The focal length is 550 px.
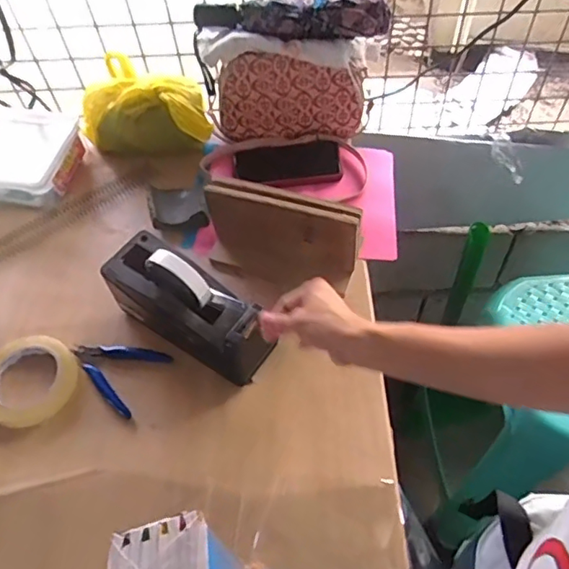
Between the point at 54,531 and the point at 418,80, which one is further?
the point at 418,80

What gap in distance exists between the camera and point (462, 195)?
1.155 metres

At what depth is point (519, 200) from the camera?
45.99 inches

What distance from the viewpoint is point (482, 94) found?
101.0 cm

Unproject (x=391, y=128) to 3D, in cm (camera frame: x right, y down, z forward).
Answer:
(21.1, -30.9, 106.5)

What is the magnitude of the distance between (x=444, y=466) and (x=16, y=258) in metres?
1.068

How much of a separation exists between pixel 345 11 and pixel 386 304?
0.831 m

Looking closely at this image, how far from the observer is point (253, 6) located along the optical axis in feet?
2.573

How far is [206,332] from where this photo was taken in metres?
0.629

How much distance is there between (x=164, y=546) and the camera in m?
0.331

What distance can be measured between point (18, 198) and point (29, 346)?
0.900ft

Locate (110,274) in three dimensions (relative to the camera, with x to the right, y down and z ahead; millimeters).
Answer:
(-205, -12, 661)

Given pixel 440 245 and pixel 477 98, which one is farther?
pixel 440 245

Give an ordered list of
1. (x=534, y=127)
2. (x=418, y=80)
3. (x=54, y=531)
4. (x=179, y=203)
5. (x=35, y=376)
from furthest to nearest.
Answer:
(x=534, y=127), (x=418, y=80), (x=179, y=203), (x=35, y=376), (x=54, y=531)

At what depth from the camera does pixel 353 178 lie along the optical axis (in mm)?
852

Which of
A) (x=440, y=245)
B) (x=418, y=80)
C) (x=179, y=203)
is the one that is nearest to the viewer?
(x=179, y=203)

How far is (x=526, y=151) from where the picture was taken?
1025mm

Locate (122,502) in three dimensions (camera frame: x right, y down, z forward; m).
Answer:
(-0.171, 0.231, 0.597)

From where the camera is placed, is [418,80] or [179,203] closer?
[179,203]

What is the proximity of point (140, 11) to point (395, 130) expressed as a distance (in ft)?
1.665

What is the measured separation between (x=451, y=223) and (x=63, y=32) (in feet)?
2.787

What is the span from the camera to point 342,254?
0.710 meters

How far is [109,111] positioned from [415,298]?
0.895 meters
